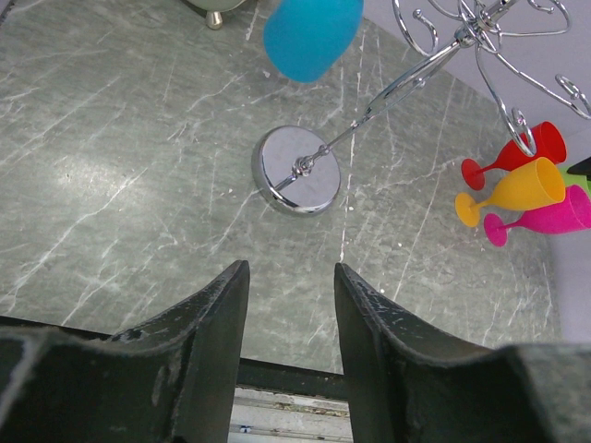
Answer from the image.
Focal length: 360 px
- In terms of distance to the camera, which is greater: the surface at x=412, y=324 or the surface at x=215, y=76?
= surface at x=215, y=76
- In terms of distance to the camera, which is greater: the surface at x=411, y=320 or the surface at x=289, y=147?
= surface at x=289, y=147
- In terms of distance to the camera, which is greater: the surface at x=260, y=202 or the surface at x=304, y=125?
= surface at x=304, y=125
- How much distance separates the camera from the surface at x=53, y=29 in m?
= 0.444
